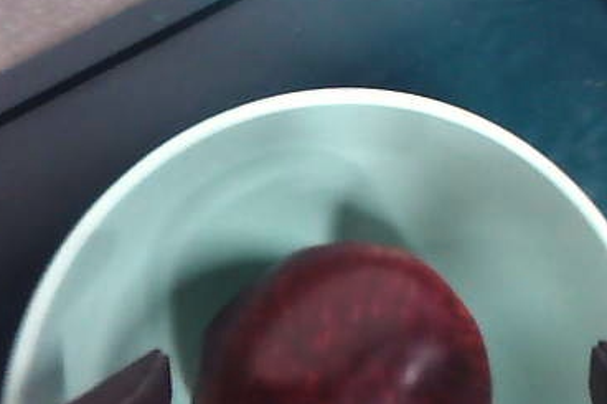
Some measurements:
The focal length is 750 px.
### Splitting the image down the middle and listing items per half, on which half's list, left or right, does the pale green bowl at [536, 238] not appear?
left

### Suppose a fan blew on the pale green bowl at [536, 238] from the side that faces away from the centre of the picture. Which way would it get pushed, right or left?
left

